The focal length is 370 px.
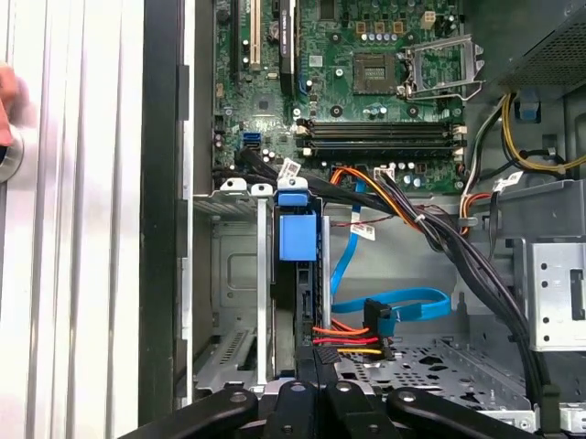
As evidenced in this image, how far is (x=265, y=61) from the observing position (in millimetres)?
356

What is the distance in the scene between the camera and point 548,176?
0.986ft

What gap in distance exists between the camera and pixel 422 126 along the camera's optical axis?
0.347 meters

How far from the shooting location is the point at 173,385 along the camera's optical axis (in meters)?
0.190

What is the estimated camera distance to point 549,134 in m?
0.362

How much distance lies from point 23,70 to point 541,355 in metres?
0.523

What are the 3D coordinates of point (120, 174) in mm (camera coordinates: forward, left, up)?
(371, 175, 51)

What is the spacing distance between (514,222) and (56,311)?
42.7cm

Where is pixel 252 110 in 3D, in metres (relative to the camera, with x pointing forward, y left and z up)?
(0.354, 0.038, 0.111)

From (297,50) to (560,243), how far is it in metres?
0.228

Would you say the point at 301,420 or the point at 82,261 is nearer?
the point at 301,420

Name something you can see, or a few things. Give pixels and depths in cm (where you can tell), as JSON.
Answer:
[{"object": "blue data cable", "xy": [434, 309]}, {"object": "disk", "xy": [298, 240], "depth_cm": 20.8}, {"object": "motherboard", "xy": [366, 91], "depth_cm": 35.3}]

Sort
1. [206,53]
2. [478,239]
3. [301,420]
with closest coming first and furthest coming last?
[301,420]
[478,239]
[206,53]

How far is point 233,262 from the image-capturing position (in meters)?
0.362

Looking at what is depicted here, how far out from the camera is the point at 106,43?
37.9 centimetres

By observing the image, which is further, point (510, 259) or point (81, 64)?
point (81, 64)

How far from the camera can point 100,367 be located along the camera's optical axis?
0.361 meters

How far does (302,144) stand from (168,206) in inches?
6.99
